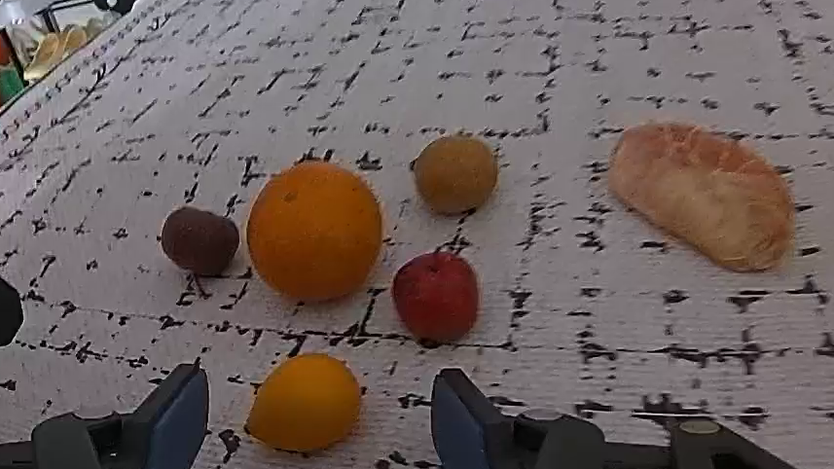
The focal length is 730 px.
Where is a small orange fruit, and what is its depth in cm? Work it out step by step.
Position in the image: (315, 226)
Endpoints: (284, 293), (345, 169)
Size in the image = √((345 − 284)² + (293 − 169)²) = 138 px
Physical size ≈ 4.0 cm
Distance = focal length × physical size / size in the image = 730 × 4.0 / 138 = 21.2 cm
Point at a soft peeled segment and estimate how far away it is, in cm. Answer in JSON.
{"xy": [694, 182], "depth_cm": 19.7}
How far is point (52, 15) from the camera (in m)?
1.914
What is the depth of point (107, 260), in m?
0.265
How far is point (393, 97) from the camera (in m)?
0.298
